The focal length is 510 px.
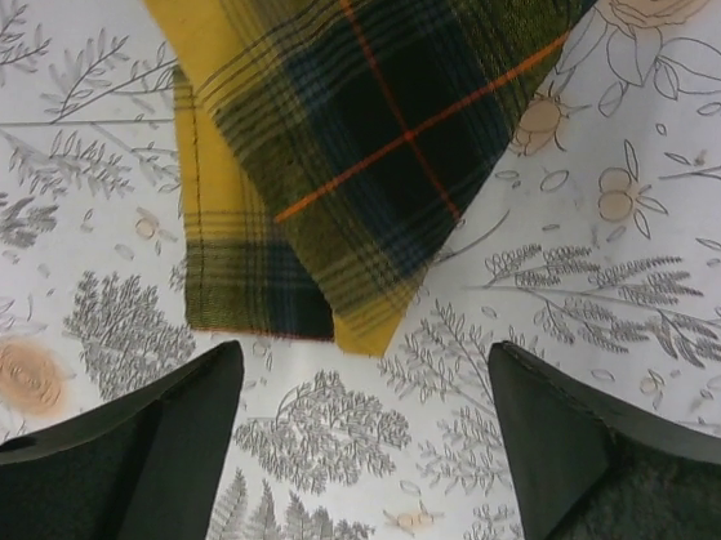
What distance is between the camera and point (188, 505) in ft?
0.38

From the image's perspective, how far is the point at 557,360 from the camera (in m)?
0.18

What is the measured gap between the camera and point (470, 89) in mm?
138

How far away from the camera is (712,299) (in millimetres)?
166

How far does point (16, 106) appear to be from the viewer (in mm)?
194

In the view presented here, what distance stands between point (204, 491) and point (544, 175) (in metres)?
0.14

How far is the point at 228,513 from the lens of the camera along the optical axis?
22.8cm

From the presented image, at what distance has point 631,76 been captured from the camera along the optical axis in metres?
0.15

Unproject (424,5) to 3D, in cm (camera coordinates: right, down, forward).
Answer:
(1.8, -7.2, 13.9)

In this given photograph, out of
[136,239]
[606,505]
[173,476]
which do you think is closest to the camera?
[606,505]

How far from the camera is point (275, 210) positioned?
16.9 cm

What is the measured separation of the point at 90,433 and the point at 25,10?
0.569 feet

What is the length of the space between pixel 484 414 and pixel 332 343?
6.5 cm

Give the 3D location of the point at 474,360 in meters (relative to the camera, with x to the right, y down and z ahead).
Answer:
(0.042, 0.034, 0.187)

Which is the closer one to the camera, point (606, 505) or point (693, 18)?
point (606, 505)

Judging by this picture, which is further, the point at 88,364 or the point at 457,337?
the point at 88,364

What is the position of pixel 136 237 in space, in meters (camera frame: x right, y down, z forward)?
(-0.088, -0.013, 0.199)

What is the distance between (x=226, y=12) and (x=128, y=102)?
5.5cm

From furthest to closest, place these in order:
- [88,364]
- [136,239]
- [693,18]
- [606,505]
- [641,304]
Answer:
1. [88,364]
2. [136,239]
3. [641,304]
4. [693,18]
5. [606,505]

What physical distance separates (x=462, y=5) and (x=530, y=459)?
11.9cm

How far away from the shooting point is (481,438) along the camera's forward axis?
0.20m

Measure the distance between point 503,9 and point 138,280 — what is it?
16.2 centimetres

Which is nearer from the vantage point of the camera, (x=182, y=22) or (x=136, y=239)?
(x=182, y=22)
